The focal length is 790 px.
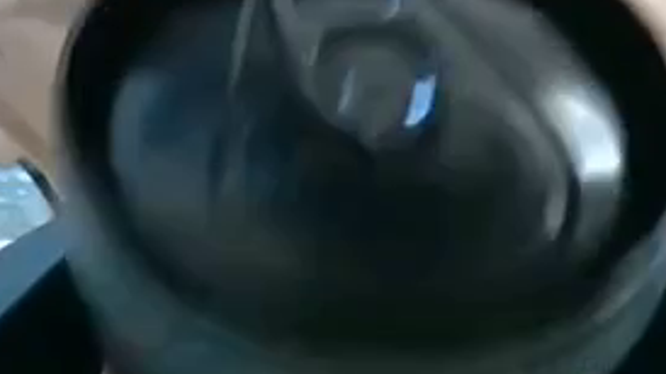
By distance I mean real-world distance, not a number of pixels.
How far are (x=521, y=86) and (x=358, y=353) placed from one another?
31mm

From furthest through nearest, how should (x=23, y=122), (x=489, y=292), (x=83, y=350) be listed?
(x=23, y=122), (x=83, y=350), (x=489, y=292)

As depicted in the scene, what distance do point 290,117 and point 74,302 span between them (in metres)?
0.04

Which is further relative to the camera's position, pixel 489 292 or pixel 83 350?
pixel 83 350

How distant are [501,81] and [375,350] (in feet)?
0.10

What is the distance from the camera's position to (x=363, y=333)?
6.5 centimetres

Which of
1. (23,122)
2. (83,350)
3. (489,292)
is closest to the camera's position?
(489,292)

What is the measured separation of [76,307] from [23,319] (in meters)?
0.01

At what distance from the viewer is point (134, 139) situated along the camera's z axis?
0.07m

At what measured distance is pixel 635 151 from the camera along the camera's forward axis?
0.08 meters

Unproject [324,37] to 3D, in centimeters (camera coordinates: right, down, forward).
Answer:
(-0.1, -1.4, 7.4)

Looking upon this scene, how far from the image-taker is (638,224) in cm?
7.4

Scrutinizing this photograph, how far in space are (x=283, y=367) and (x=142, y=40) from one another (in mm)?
35

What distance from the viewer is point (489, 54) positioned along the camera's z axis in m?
0.08

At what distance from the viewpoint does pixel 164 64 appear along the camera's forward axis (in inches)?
2.96

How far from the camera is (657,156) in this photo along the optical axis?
3.00 inches

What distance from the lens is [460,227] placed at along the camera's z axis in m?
0.07

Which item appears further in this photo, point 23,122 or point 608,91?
point 23,122

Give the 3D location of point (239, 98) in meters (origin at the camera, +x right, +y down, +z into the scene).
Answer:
(-0.009, -0.008, 0.072)

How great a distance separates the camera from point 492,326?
0.07 metres

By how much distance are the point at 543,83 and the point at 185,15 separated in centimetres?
3.6

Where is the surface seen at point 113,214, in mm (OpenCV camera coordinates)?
(-19, 2, 69)

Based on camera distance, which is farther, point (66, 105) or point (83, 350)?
point (83, 350)
